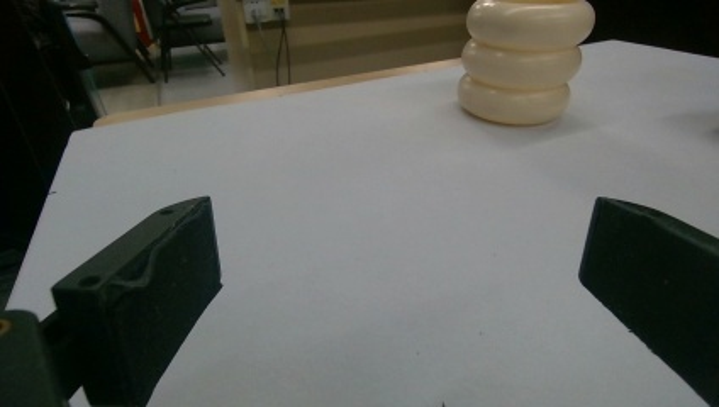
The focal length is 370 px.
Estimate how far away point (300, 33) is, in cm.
149.6
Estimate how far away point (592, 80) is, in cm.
44.5
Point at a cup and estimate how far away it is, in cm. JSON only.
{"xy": [524, 58], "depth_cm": 30.0}
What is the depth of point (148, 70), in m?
3.067
